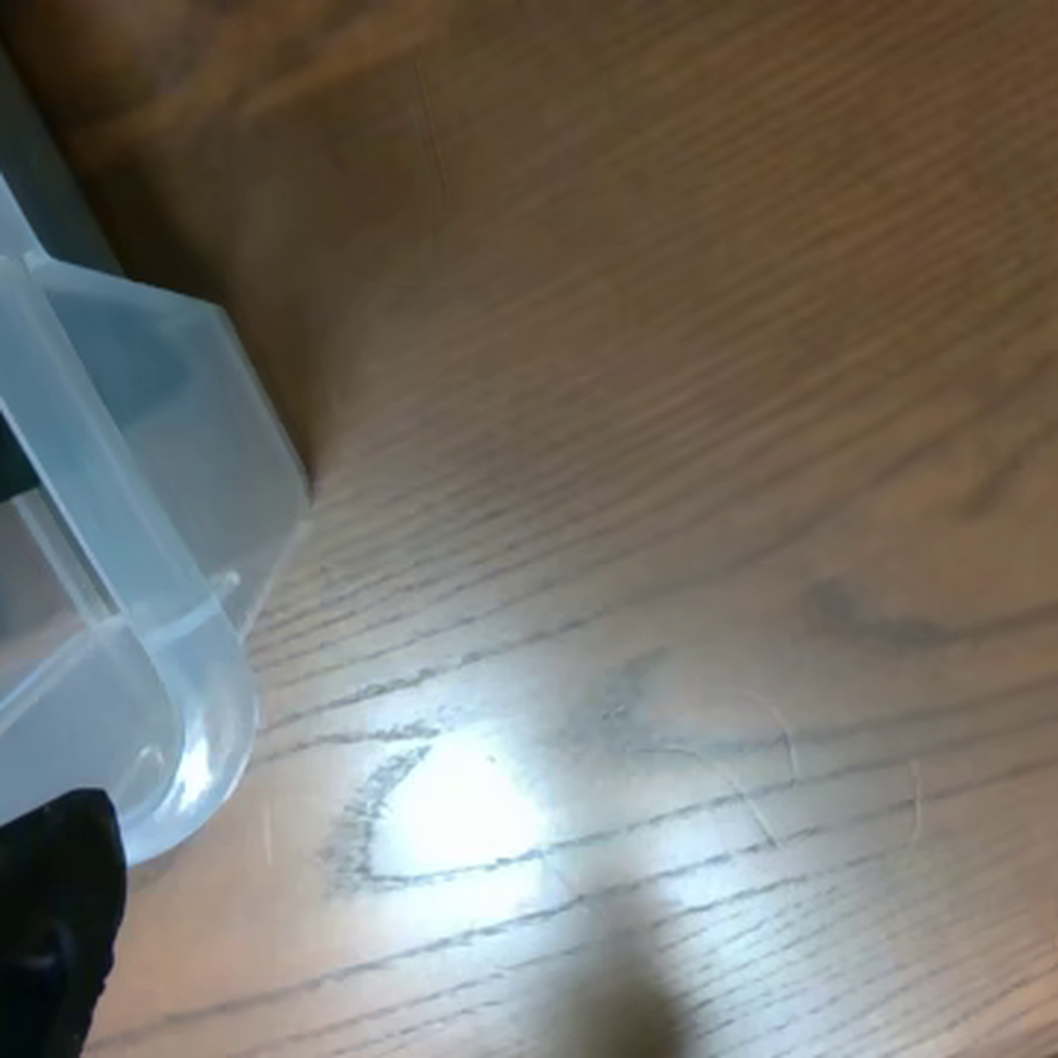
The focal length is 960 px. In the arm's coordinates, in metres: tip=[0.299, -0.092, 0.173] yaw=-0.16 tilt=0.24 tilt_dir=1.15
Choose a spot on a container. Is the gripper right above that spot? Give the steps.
Container: at (24, 577)
Going straight down, the gripper lands at: (557, 518)
Gap right in the picture ~ -0.153 m
Gap up in the picture ~ -0.017 m
Picture right, in the arm's axes = (cos(yaw), sin(yaw)) = (cos(-0.16), sin(-0.16)) = (0.987, -0.159)
Picture up, in the arm's axes = (-sin(yaw), cos(yaw)) = (0.159, 0.987)
Move = gap right * picture right + gap up * picture up = -0.153 * (0.987, -0.159) + (-0.017) * (0.159, 0.987) = (-0.154, 0.008) m
Goal = tip + move = (0.299, -0.092) + (-0.154, 0.008) = (0.145, -0.084) m
Length of the move = sqrt((-0.154)**2 + 0.008**2) = 0.154 m
Lined up (within 0.02 m)? 0.154 >= 0.02, so no
